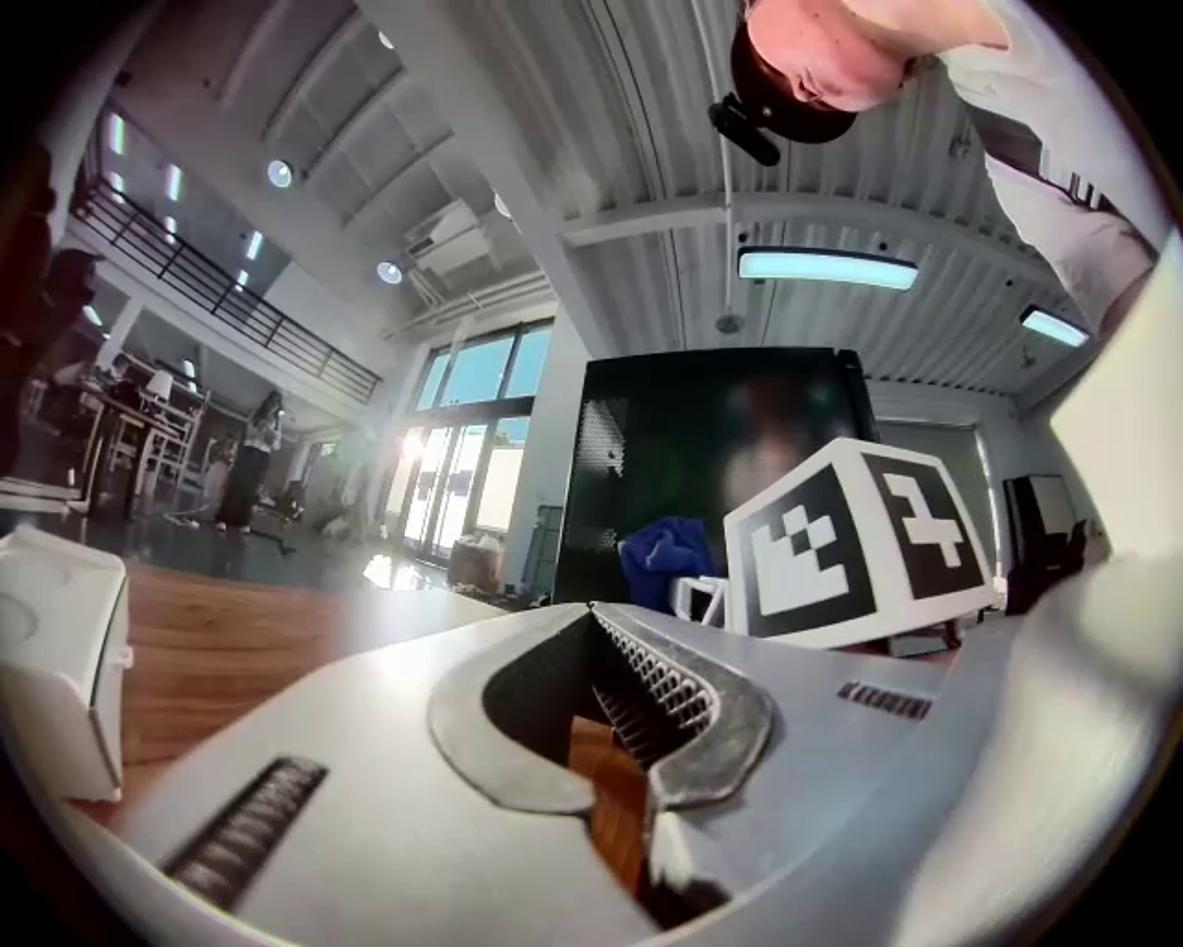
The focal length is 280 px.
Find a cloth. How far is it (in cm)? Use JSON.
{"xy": [664, 550], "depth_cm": 22.8}
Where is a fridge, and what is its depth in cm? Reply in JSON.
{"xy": [712, 455], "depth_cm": 30.1}
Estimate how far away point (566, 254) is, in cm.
154.7
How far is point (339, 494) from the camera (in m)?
4.796
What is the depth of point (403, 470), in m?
4.964
